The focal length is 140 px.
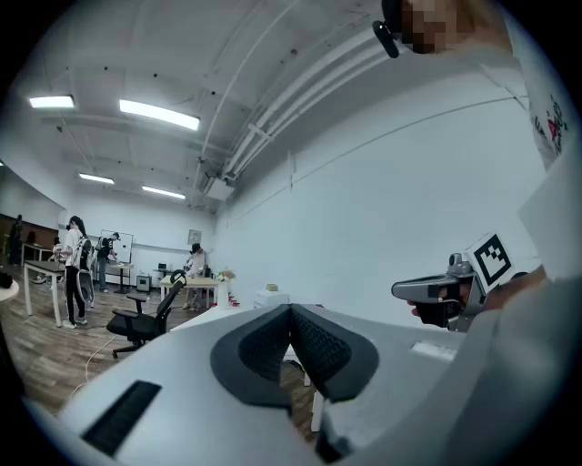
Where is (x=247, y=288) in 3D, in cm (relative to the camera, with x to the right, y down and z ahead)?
(-74.4, 95.3, 225.7)

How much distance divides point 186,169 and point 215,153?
4.134 ft

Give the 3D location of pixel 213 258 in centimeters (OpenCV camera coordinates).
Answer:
(-275.0, 83.8, 449.8)

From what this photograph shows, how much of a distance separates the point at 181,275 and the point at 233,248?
1.741 m

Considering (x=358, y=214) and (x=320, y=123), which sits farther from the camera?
(x=320, y=123)

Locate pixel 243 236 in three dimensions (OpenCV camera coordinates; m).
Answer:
(-0.950, 0.032, 2.686)

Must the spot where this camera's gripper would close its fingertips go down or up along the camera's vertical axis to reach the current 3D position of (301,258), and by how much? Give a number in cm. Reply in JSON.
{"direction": "down", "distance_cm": 20.5}

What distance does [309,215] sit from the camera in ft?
4.738

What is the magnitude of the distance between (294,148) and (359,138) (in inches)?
41.24

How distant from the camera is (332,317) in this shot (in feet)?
0.268

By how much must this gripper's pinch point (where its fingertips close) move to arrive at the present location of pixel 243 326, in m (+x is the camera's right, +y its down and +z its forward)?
(-0.036, 0.001, -0.040)

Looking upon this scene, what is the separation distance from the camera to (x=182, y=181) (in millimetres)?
3505

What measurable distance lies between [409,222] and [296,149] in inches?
68.71

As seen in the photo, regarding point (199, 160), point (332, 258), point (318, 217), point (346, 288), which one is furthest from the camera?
point (199, 160)

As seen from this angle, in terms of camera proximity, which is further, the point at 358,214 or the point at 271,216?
the point at 271,216

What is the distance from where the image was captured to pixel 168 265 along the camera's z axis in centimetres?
382.0

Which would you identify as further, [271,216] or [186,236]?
[186,236]

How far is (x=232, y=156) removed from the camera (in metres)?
2.288

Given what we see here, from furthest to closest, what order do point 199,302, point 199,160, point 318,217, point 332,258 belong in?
point 199,302, point 199,160, point 318,217, point 332,258

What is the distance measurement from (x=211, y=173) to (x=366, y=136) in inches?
124.05

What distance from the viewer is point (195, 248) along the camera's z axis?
2.984m

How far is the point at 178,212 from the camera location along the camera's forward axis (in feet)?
14.003

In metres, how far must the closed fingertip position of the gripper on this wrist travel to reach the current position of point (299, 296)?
1.395

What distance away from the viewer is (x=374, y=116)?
3.226ft

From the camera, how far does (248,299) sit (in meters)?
2.189

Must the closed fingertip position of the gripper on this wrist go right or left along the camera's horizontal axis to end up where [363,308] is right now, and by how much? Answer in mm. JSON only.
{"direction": "right", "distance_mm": 535}

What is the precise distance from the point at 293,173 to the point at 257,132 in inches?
28.58
